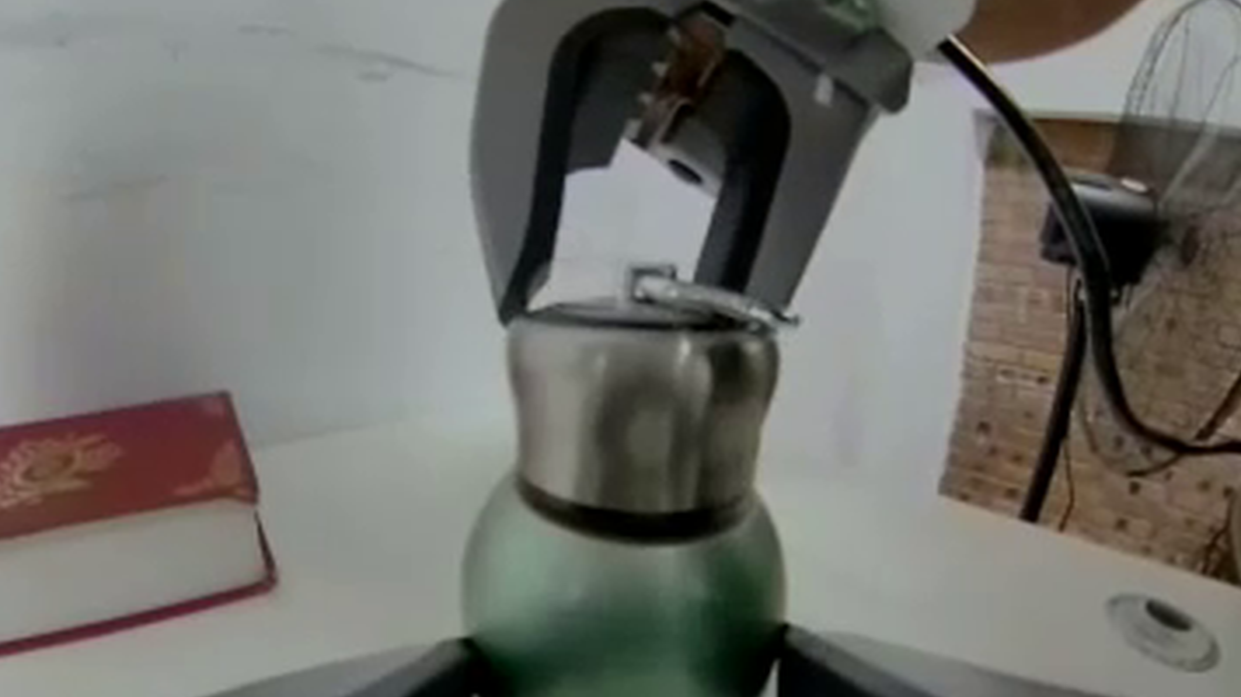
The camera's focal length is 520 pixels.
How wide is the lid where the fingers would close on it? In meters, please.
0.04 m
